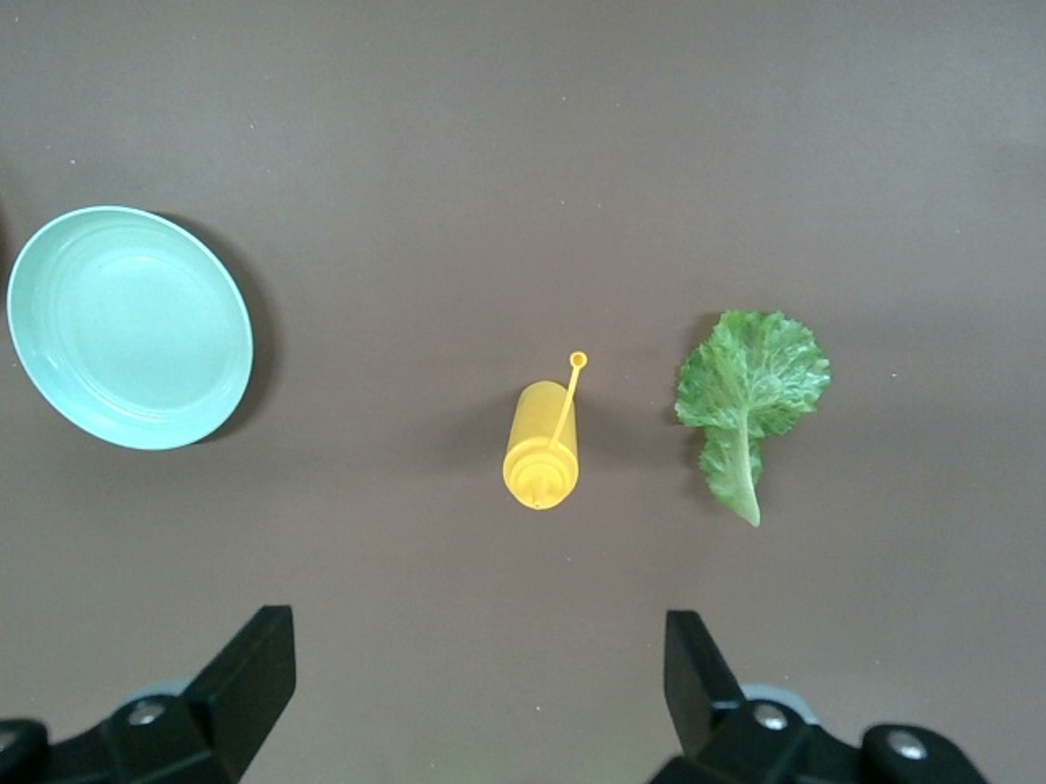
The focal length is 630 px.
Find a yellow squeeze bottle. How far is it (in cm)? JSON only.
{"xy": [540, 469], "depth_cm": 38.8}
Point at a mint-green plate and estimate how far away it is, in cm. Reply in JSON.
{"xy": [128, 319], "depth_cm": 52.3}
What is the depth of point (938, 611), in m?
0.577
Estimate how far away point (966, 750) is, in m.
0.620
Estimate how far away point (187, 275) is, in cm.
50.8
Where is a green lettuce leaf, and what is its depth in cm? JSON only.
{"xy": [760, 374], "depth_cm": 50.2}
